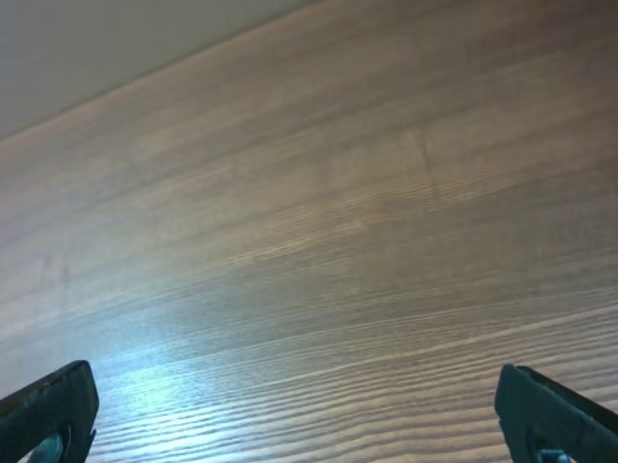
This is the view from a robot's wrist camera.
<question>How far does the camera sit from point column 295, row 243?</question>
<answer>Around 16.4 inches.</answer>
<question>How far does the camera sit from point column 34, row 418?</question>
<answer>Around 2.8 inches.</answer>
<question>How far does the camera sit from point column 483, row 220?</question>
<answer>Around 14.4 inches.</answer>
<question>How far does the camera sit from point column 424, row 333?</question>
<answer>Around 13.3 inches.</answer>
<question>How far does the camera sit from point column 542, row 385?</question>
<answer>Around 3.1 inches.</answer>
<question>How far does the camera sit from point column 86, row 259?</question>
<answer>Around 19.8 inches.</answer>
